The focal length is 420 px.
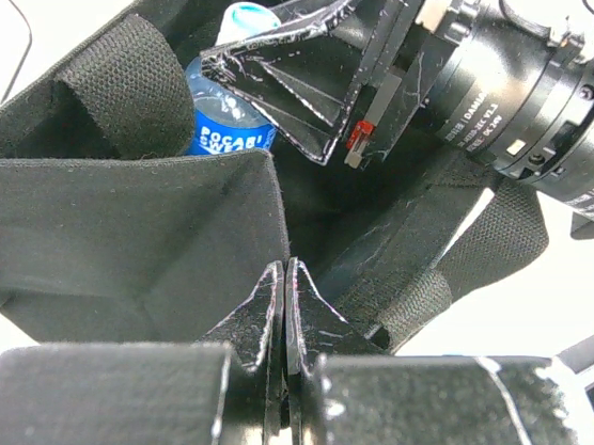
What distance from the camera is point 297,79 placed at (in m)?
0.189

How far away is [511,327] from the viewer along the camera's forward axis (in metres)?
0.528

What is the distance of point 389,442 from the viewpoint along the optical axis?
1.15 inches

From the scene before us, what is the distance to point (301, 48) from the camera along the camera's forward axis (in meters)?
0.174

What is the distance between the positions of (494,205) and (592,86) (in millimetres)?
73

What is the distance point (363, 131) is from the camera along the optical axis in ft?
0.589

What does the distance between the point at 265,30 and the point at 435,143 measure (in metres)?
0.135

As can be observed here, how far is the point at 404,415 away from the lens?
30 mm

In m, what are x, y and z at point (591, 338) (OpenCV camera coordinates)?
(0.400, 0.158, 0.569)

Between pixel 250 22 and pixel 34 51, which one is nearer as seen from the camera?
pixel 250 22

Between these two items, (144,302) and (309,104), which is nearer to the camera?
(309,104)

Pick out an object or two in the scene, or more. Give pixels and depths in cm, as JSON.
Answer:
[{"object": "webbing strap", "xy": [118, 80], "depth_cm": 17.1}]

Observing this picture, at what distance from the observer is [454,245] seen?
8.41 inches

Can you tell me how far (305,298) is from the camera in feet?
0.346

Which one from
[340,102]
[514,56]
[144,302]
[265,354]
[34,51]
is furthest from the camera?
[34,51]

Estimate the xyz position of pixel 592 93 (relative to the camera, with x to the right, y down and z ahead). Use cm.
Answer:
(10.7, -4.7, 15.1)

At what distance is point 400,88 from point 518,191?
0.312 ft

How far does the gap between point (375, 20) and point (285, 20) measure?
0.054m
